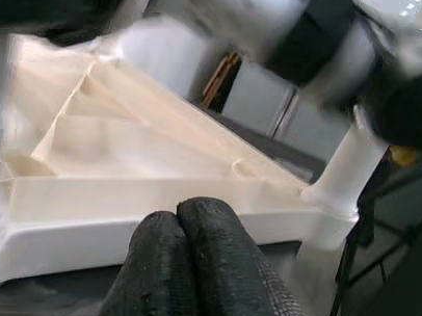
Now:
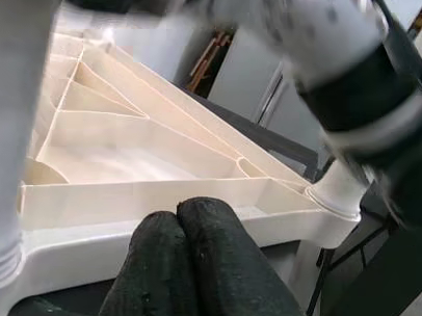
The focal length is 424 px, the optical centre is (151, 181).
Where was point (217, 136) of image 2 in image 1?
[216, 142]
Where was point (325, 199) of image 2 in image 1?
[321, 200]
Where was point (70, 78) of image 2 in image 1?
[74, 89]
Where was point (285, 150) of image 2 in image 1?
[289, 158]
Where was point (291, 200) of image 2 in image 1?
[286, 200]
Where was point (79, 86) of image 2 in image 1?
[83, 96]
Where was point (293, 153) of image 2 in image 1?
[298, 161]
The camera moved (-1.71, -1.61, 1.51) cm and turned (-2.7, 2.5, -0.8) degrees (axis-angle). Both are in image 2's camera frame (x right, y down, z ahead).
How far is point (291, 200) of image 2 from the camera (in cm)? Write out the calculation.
In image 1: (286, 200)
Lens distortion: small
Corrected for the turn = (286, 200) rotated by (2.7, -2.5, 0.8) degrees = (266, 182)
Parallax in x = 266 - 291 = -25 px
Pixels from centre = 266 - 151 = 115 px
Depth = (focal length · move right - pixels from centre · move ahead) / parallax = (424 · (-1.71) - 115 · 1.51) / (-25) = (-725.04 - 173.65) / (-25) = -898.69 / (-25) = 35.9 cm
